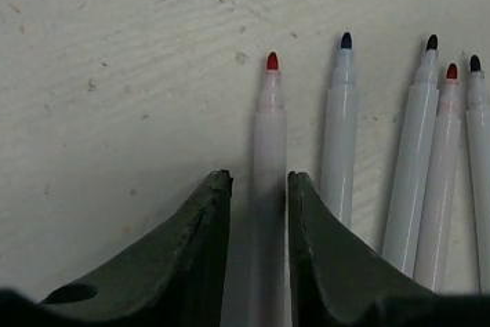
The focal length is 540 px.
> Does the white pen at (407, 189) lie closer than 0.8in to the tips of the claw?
No.
